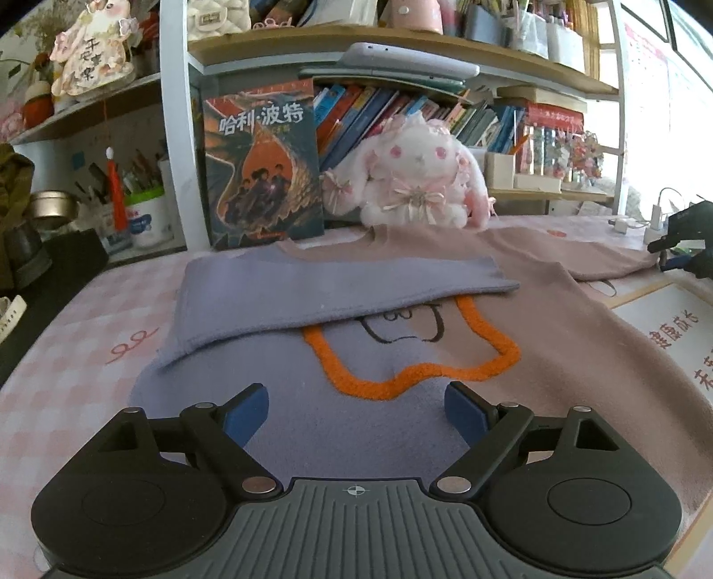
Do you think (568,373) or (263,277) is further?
(263,277)

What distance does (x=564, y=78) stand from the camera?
49.0cm

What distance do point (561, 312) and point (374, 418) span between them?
0.632 ft

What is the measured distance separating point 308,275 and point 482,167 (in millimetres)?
472

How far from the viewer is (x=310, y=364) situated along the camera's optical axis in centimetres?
20.7

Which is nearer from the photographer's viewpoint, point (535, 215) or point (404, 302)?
point (404, 302)

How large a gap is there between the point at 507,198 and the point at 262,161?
1.461ft

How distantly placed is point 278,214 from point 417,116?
9.40 inches

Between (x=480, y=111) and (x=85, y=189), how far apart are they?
84.3cm

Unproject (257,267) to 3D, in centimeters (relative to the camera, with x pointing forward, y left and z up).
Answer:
(32.8, 10.2, 4.1)

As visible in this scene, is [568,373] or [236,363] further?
[236,363]

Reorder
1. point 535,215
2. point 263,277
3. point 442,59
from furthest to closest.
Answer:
1. point 535,215
2. point 442,59
3. point 263,277

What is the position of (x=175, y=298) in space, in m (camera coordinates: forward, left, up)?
(0.324, 0.198, 0.010)

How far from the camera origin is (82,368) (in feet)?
0.709

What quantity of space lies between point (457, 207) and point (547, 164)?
0.340 m

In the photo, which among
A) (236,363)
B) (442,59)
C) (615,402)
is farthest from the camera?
(442,59)

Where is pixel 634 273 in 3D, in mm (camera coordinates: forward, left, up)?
(334, -374, 46)

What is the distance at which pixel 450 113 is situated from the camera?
0.540 m

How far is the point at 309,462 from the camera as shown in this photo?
142 millimetres

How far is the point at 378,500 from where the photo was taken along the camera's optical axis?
0.055m

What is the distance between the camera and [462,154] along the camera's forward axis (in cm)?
43.1

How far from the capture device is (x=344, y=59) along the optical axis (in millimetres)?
417

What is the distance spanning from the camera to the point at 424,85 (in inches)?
18.04
